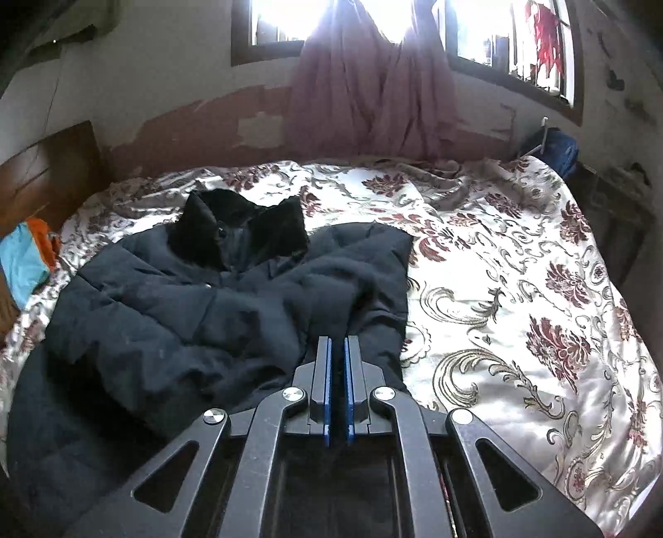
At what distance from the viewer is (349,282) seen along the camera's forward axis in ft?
0.844

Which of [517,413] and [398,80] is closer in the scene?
[517,413]

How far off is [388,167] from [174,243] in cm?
70.6

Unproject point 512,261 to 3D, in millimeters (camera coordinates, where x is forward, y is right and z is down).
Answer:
(491, 412, -40)

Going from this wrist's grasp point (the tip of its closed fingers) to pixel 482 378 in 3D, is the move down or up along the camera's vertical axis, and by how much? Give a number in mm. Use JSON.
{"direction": "down", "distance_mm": 68}

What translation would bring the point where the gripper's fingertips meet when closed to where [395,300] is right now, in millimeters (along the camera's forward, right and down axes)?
(125, 59, -15)

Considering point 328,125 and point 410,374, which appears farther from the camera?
point 328,125

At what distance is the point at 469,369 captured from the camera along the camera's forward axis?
0.227 metres

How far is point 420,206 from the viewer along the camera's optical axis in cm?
52.4

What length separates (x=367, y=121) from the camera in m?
0.824

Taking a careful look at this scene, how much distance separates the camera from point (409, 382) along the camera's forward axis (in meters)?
0.217

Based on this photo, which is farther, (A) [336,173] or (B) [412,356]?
(A) [336,173]

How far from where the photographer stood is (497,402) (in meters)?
0.201

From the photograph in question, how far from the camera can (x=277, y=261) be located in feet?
1.159

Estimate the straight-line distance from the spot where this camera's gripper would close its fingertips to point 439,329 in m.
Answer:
0.179

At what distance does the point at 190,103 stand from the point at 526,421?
1.378 m

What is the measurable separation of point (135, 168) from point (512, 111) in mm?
1823

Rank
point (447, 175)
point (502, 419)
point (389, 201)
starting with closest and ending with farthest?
1. point (502, 419)
2. point (389, 201)
3. point (447, 175)

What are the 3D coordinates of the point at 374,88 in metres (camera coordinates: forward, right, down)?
(0.730, 0.138, -0.695)

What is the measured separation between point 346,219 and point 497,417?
0.476 meters

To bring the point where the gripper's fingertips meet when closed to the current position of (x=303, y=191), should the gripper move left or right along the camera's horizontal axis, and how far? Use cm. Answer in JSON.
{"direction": "left", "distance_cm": 8.4}

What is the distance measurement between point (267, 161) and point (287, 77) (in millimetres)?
375

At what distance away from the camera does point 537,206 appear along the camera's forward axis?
66.4 centimetres

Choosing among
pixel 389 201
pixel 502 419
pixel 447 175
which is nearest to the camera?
pixel 502 419

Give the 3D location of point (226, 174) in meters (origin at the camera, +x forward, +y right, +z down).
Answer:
(0.736, -0.365, -0.344)

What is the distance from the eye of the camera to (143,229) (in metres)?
0.592

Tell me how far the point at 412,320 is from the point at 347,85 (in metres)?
0.874
